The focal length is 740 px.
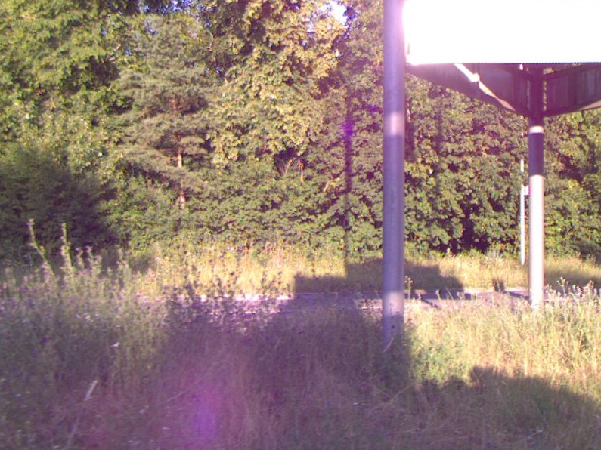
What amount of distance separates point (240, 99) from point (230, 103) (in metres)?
0.48

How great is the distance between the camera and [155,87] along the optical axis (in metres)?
27.0

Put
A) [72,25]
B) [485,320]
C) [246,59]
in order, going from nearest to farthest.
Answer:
[485,320] < [246,59] < [72,25]

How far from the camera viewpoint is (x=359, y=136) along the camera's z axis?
89.9 feet

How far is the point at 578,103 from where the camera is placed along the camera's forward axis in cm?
743

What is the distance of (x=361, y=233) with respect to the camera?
2657 cm

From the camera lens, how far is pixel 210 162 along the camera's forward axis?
28731 mm

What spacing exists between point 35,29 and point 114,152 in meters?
9.19

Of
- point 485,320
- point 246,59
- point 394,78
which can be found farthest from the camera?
point 246,59

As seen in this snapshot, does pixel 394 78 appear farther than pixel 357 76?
No

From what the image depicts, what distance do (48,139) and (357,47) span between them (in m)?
10.8

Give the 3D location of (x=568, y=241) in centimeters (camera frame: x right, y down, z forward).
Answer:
(1113, 66, 3056)

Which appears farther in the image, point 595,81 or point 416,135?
point 416,135

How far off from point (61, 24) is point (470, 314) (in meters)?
29.5

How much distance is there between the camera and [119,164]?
31418 mm

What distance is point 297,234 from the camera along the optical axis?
27125 mm

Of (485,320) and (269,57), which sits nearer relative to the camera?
(485,320)

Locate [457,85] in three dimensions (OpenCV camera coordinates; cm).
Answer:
(140, -119, 653)

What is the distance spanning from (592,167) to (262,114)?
16092 mm

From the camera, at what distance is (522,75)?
315 inches

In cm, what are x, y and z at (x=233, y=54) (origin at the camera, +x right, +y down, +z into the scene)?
(-307, -755, 3417)

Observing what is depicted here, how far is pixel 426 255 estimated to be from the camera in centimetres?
2656

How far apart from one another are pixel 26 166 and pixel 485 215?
1649cm
